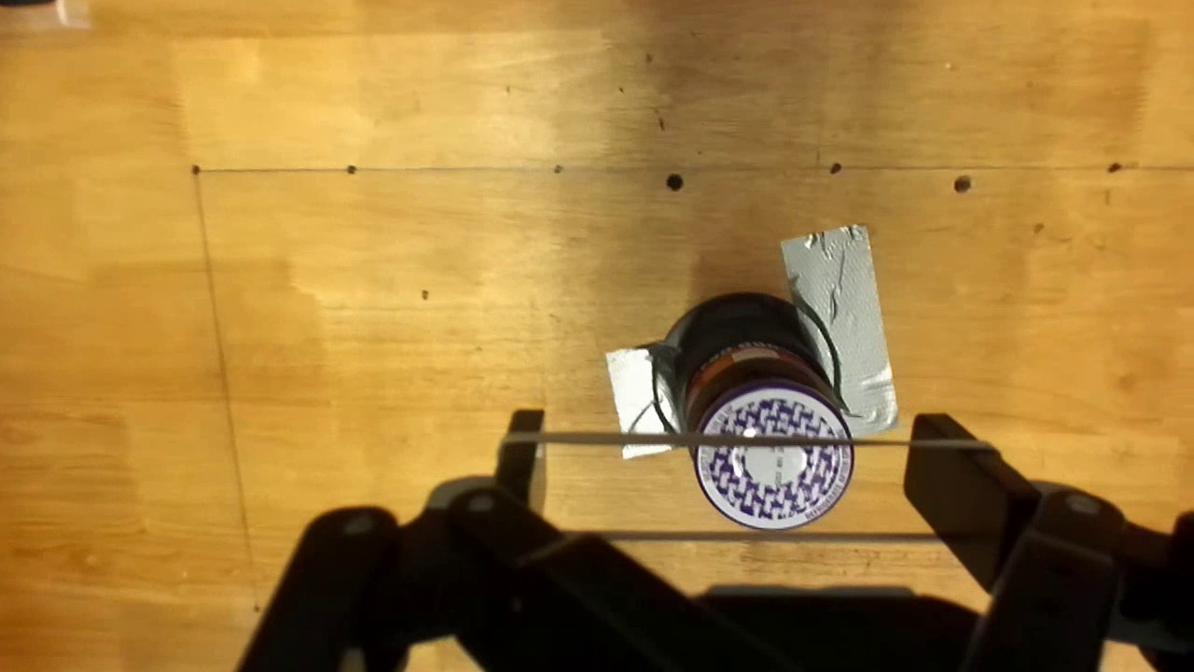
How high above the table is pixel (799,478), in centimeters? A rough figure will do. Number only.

14

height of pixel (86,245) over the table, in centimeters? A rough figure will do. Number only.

0

